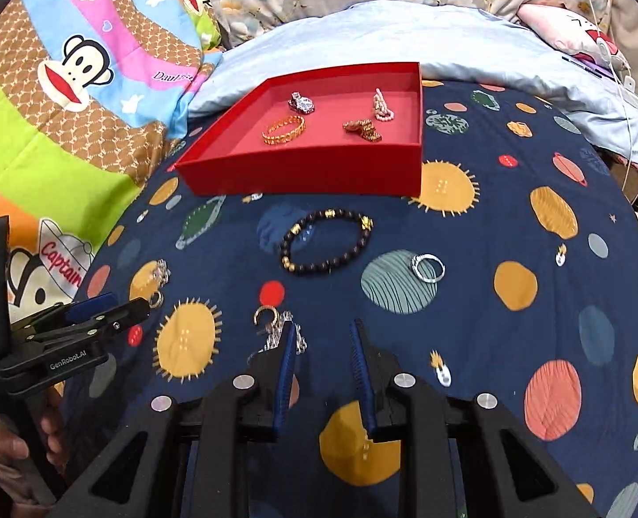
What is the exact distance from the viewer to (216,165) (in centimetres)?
23.4

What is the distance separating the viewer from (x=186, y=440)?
0.196ft

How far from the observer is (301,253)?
202 millimetres

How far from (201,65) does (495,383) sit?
0.858 meters

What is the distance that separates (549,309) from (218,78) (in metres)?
0.702

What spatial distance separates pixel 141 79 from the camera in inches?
17.28

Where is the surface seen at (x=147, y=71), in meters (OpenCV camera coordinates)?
(-0.426, -0.465, 0.455)

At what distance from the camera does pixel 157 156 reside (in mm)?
401

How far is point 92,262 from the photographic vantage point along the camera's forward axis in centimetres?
29.3

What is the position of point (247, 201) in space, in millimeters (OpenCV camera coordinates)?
(-69, -56, 254)

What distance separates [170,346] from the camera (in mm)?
182

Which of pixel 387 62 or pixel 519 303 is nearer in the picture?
pixel 519 303

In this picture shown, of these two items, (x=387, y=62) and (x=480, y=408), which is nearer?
(x=480, y=408)

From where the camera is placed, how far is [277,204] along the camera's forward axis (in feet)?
0.786

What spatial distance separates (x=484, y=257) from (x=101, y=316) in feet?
0.869

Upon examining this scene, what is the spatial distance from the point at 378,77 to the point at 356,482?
17.19 inches

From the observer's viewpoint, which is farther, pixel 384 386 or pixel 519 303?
pixel 519 303

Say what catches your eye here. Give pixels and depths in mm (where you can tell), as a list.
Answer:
- planet-print bedspread [520,240]: 160 mm
- gold bangle [282,129]
- red tray [303,174]: 216 mm
- pearl strand [382,106]
